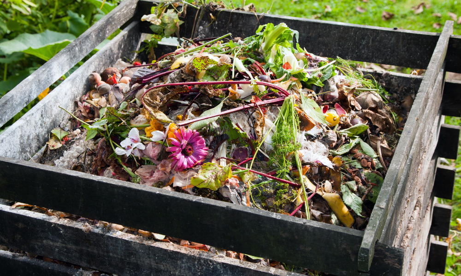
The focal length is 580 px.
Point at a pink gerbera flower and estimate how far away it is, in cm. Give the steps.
Position in the image: (186, 149)
Edge pixels: (181, 171), (192, 130)
Size in the image = √((192 - 181)² + (171 - 130)²) = 42 px
True size ≈ 8.7 cm
Distance = focal length × true size / size in the image = 580 × 8.7 / 42 = 120.1 cm
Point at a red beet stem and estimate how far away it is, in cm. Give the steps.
Position in the image: (231, 110)
Edge pixels: (142, 103), (283, 98)
Size in the image = √((283 - 142)² + (103 - 98)²) = 141 px
True size ≈ 30.4 cm
Distance = focal length × true size / size in the image = 580 × 30.4 / 141 = 125.0 cm
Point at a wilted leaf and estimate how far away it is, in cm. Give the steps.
Position in the image: (211, 176)
Edge pixels: (190, 182), (231, 170)
Size in the image = √((231 - 190)² + (182 - 170)²) = 43 px
True size ≈ 8.7 cm
Distance = focal length × true size / size in the image = 580 × 8.7 / 43 = 117.3 cm
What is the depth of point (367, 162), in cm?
135.1
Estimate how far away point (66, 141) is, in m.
1.497
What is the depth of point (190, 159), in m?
1.196
